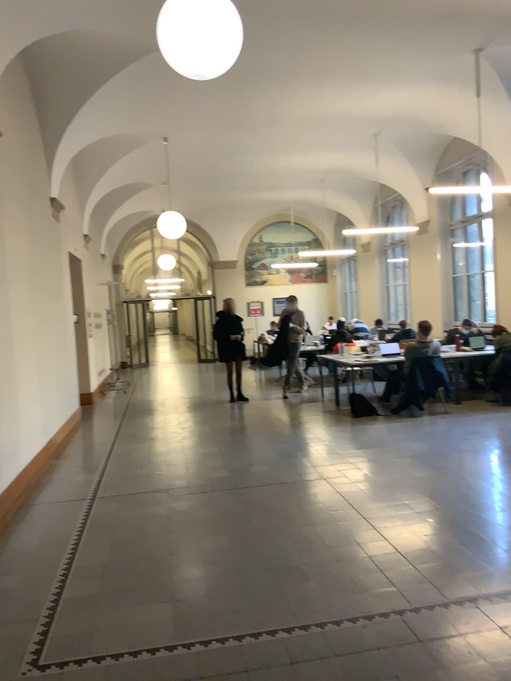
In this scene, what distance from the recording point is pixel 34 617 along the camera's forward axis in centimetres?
293

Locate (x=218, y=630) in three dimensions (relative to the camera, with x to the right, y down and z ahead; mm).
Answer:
(-174, 1430, 2721)

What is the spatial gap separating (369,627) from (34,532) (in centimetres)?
255

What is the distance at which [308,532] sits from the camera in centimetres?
384

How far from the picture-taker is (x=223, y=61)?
131 inches

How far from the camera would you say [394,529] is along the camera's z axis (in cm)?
380

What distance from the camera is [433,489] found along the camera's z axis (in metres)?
4.50

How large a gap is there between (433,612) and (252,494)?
6.81 ft

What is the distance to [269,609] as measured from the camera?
2885 mm

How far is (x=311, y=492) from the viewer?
4633mm

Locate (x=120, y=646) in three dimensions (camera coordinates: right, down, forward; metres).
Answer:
(-0.63, 1.46, 2.64)

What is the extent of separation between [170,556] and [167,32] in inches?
122

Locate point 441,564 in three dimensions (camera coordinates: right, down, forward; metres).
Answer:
(1.08, 1.34, 3.28)

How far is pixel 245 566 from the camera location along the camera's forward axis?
11.1ft

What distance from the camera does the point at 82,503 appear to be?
15.2ft
